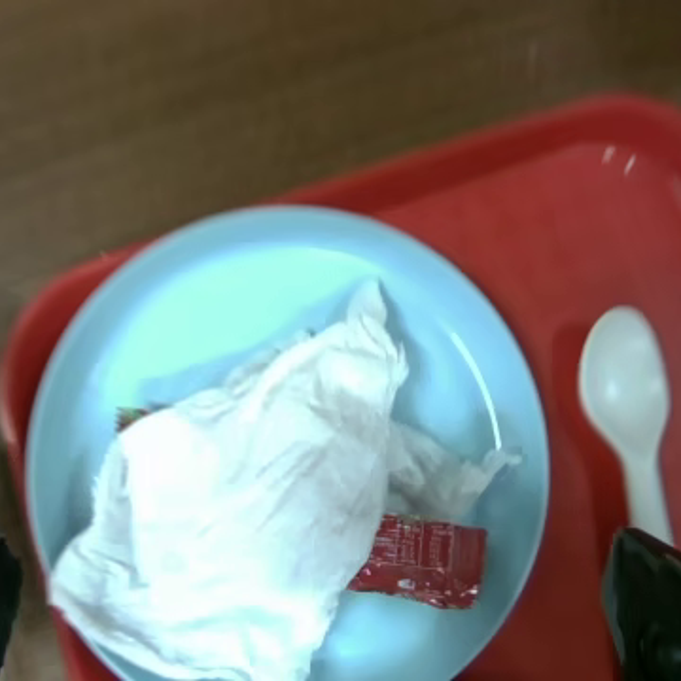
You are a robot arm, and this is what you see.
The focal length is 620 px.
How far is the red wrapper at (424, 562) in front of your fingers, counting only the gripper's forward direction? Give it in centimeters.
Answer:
7.5
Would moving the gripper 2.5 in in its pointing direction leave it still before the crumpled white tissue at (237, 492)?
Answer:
yes
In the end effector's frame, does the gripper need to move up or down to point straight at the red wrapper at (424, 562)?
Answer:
down
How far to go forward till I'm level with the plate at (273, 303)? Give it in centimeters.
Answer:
14.9
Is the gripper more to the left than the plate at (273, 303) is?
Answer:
no
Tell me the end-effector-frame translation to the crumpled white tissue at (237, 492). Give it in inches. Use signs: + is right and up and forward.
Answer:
-1.0, -2.6, 3.8
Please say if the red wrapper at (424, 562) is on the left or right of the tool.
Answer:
right
